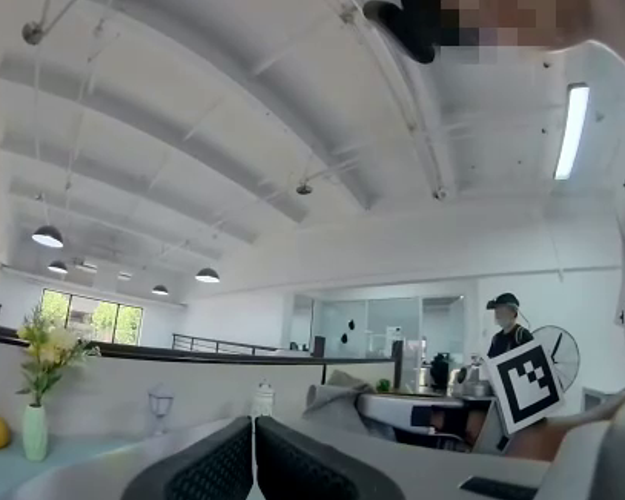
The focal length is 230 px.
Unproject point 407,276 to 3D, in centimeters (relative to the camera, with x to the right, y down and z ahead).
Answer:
(148.9, 37.6, 365.2)

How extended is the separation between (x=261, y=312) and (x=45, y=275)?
5.214m

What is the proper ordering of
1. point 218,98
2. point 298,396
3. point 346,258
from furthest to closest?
point 346,258 → point 218,98 → point 298,396

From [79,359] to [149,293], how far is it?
5481mm

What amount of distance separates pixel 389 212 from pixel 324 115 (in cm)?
199.2

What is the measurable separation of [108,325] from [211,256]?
3.173 meters

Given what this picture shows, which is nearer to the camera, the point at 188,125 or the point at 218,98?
the point at 218,98

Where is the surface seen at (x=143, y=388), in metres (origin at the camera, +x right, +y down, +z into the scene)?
(-0.468, 0.386, 0.458)

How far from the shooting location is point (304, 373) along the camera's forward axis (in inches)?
43.66

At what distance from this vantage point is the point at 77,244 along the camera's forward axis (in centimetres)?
372.8

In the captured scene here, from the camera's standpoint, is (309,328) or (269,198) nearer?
(269,198)

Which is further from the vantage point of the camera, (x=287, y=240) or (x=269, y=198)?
(x=287, y=240)

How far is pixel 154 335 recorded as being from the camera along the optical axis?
4.200 metres

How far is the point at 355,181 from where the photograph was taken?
12.757 feet

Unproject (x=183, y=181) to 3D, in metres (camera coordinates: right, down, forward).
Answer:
(-2.209, -1.323, 3.741)

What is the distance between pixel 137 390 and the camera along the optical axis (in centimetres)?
44.3

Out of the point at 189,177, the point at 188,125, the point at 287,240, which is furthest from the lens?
the point at 287,240

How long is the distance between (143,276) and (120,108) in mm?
3861

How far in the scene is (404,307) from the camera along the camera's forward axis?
16.370 ft

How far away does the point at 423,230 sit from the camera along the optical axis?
376.9 cm

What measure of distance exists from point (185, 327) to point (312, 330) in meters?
3.168

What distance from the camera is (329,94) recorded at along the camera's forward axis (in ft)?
8.156

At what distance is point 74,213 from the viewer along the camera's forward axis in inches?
125.23
